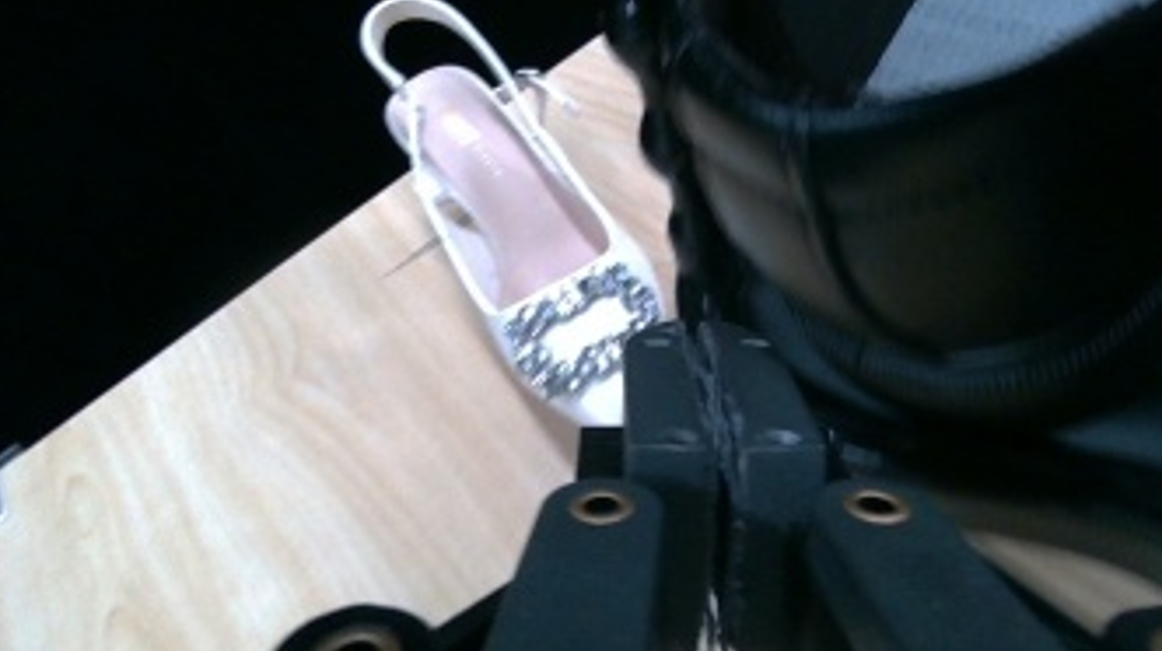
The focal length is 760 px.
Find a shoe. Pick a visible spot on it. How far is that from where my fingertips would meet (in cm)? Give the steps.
Where the fingertips would meet: at (691, 390), depth ≈ 11.2 cm
Shoe: at (523, 232), depth ≈ 34.9 cm
Ahead = object depth - fingertip depth = 34.9 - 11.2 = 23.7 cm
Right of the fingertips ≈ -5.8 cm
Down from the fingertips ≈ -5.8 cm
Total distance = sqrt(ahead^2 + right^2 + down^2) = sqrt(23.7^2 + (-5.8)^2 + (-5.8)^2) = 25.1 cm
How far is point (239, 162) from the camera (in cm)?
73.9
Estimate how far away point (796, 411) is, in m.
0.086
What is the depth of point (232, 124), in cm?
72.5
